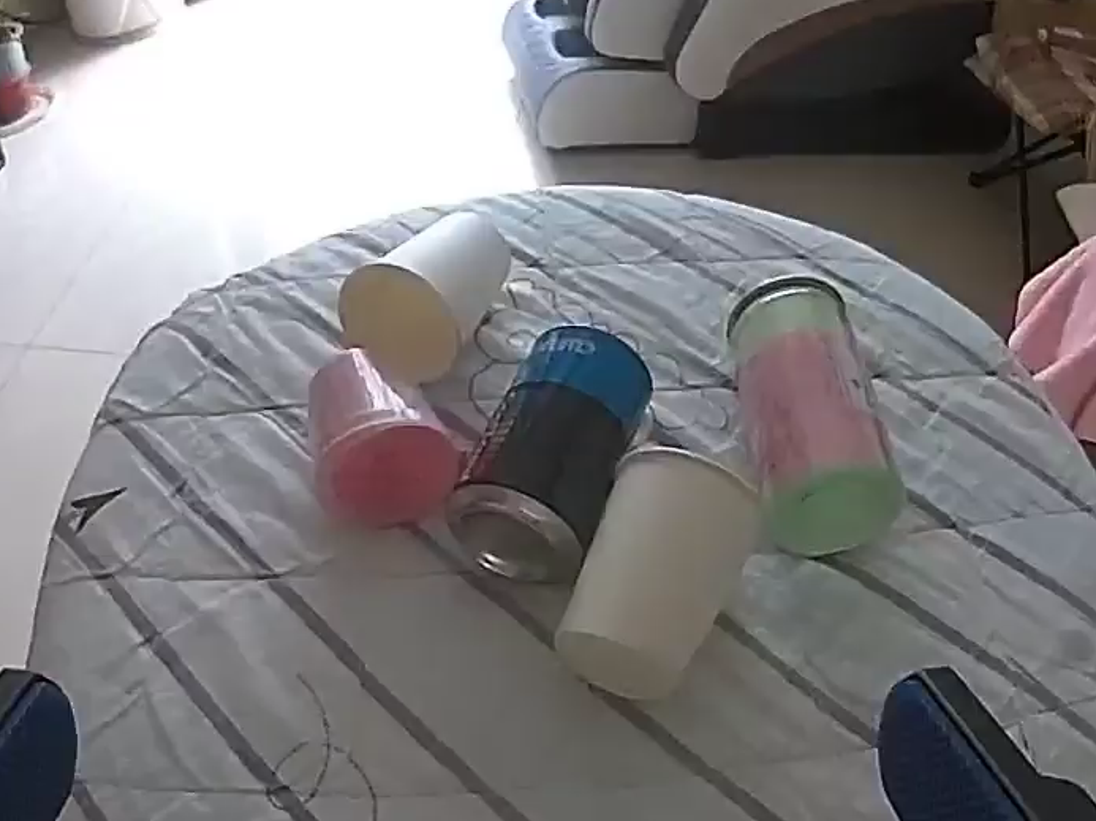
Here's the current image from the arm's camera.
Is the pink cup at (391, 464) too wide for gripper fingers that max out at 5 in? no
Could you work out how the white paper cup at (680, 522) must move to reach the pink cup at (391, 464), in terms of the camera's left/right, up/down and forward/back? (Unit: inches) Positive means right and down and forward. [-4.7, -0.8, +2.1]
